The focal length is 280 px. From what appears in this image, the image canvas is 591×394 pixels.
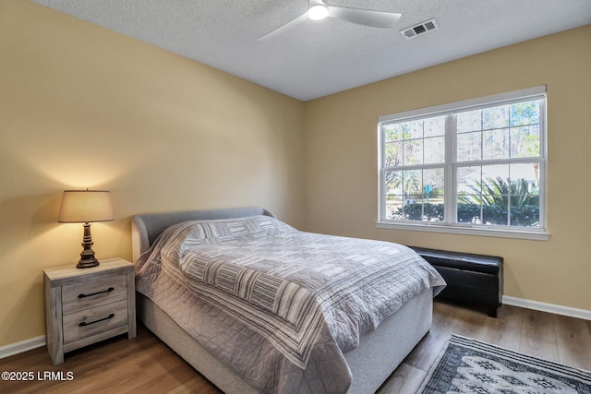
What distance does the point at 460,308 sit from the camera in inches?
111

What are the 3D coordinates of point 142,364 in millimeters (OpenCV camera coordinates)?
(-1063, 1163, 1943)

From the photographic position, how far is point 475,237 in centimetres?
309

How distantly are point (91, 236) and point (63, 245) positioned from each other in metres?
0.20

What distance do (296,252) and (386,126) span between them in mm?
2518

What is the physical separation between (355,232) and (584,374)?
2548mm

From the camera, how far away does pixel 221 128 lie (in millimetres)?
3408

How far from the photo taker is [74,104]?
234 cm

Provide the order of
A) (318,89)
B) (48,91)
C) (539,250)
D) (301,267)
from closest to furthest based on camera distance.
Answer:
1. (301,267)
2. (48,91)
3. (539,250)
4. (318,89)

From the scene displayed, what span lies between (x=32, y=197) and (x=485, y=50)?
14.4 feet

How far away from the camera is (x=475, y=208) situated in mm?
3156

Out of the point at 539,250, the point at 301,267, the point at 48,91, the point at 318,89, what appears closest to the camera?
the point at 301,267

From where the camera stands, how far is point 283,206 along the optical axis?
4262 mm

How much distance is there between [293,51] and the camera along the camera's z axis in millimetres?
2939

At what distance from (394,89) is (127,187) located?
3309 mm

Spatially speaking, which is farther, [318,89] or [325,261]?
[318,89]

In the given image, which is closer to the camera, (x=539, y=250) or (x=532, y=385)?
(x=532, y=385)

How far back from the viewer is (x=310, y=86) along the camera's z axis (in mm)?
3924

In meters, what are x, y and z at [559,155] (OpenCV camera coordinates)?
(2.49, -0.39, 2.64)

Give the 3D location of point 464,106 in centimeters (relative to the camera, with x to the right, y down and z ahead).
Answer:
(189, -101, 311)

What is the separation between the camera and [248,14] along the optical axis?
7.61 ft

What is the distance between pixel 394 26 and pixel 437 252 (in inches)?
92.6

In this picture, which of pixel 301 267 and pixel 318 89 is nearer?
pixel 301 267
